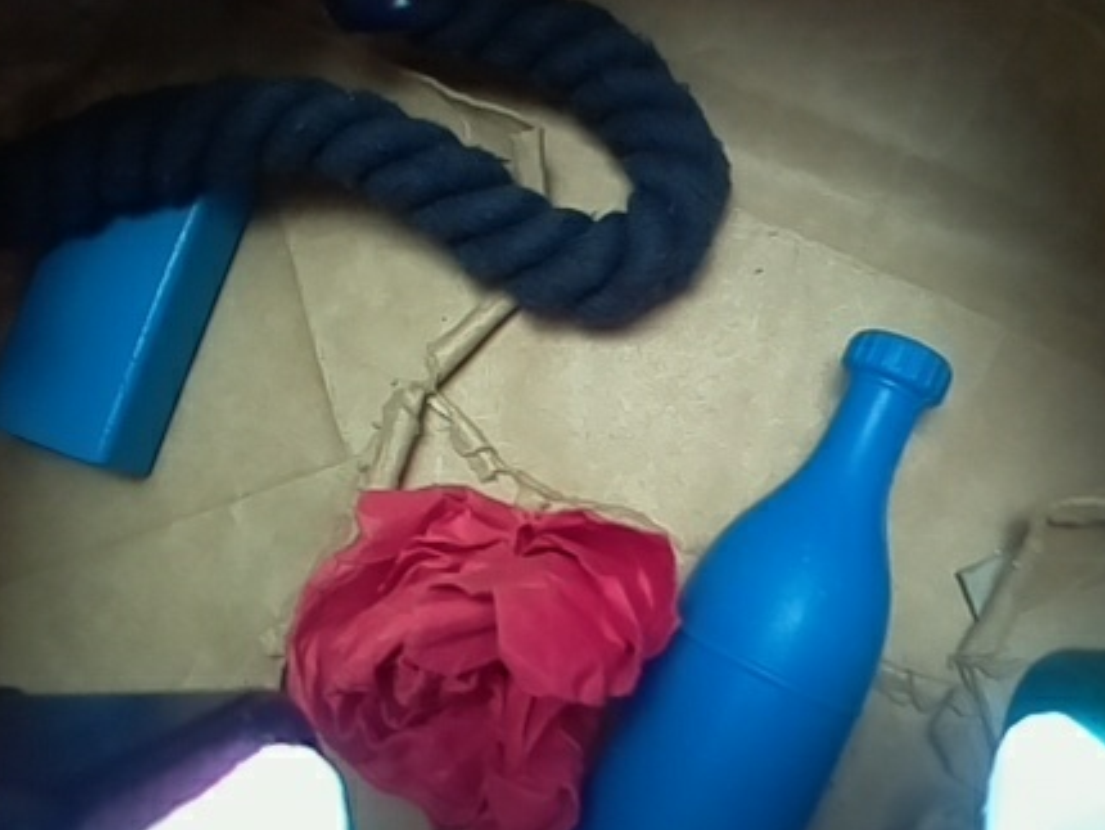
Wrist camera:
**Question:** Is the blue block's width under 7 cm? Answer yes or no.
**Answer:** Yes.

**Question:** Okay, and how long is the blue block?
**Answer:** 4.7 cm.

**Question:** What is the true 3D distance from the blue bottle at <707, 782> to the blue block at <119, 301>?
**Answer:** 13.3 cm.

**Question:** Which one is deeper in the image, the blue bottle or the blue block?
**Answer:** The blue block.

